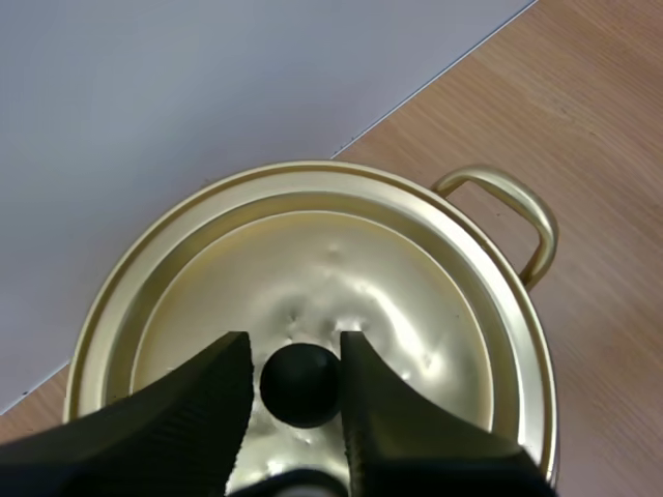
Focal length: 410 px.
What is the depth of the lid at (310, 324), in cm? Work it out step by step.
True span ≈ 16.1 cm
Edges: (82, 332), (536, 317)
Apparent span = sqrt((536 - 82)^2 + (332 - 317)^2) = 454 px
Distance from the camera = focal length * true span / apparent span = 410 * 16.1 / 454 = 14.5 cm
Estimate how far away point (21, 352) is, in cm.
19.0
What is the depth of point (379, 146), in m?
0.256
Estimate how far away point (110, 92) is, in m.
0.122
